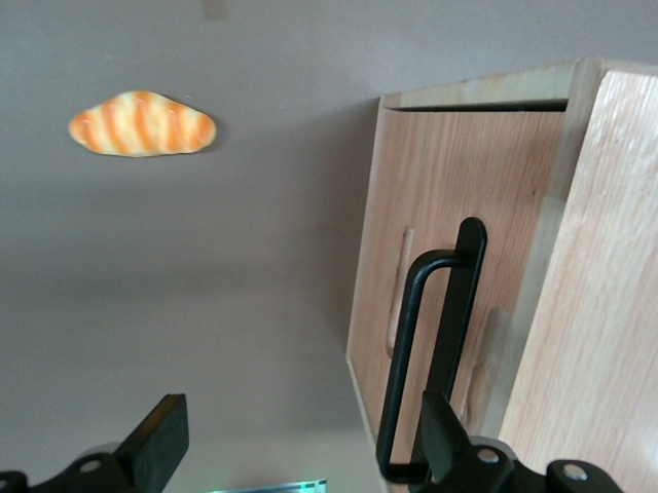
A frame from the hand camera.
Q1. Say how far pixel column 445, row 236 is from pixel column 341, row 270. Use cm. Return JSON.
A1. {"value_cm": 25}

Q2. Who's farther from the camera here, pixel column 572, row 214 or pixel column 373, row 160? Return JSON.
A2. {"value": "pixel column 373, row 160"}

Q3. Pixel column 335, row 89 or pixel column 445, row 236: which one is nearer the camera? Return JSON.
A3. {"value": "pixel column 445, row 236"}

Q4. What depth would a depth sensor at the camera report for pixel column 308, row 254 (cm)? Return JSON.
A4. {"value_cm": 49}

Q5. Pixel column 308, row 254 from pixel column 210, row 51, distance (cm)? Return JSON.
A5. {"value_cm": 24}

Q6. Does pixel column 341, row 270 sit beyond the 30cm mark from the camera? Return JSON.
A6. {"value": true}

